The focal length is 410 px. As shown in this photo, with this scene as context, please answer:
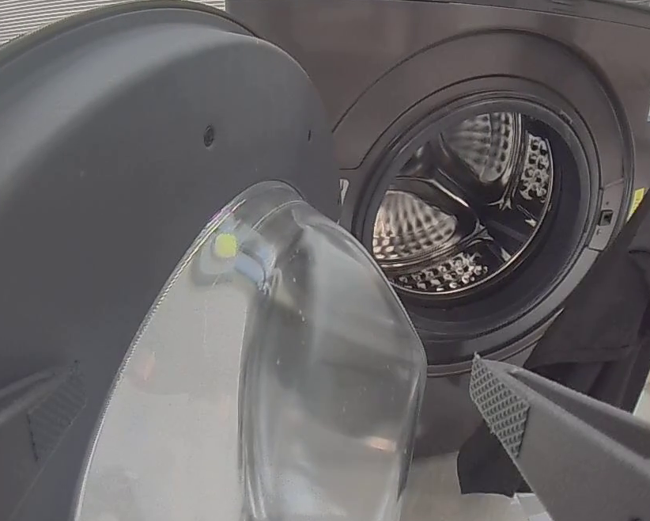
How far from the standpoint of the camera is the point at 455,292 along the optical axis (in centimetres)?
63.6

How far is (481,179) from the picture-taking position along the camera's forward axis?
801 millimetres

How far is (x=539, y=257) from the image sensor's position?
0.59 m

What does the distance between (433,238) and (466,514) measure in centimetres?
49.9

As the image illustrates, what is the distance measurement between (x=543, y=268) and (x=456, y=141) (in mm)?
303

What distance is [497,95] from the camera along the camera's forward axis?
0.41 meters

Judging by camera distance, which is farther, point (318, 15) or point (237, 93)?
point (318, 15)

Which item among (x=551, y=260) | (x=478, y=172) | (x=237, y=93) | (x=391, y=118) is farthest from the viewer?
(x=478, y=172)

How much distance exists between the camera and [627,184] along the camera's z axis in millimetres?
500

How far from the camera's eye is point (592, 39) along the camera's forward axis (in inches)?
15.14

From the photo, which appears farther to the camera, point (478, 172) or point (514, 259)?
point (478, 172)

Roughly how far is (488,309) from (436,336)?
0.291 feet

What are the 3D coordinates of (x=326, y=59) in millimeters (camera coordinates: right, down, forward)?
(4, -189, 360)

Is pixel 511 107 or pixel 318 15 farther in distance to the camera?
pixel 511 107

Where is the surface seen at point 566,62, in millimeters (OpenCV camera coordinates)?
(283, -208, 399)

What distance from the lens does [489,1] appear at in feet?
1.14

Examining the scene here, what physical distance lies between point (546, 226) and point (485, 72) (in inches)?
11.25

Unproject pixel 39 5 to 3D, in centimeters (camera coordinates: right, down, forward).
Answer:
(-72.3, -61.7, 74.7)

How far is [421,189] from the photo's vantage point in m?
0.78

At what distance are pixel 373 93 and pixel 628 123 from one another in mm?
352

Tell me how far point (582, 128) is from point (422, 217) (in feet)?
1.29

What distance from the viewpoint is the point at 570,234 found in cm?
53.3

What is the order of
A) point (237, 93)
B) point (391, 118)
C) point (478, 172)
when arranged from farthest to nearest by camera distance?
point (478, 172) → point (391, 118) → point (237, 93)
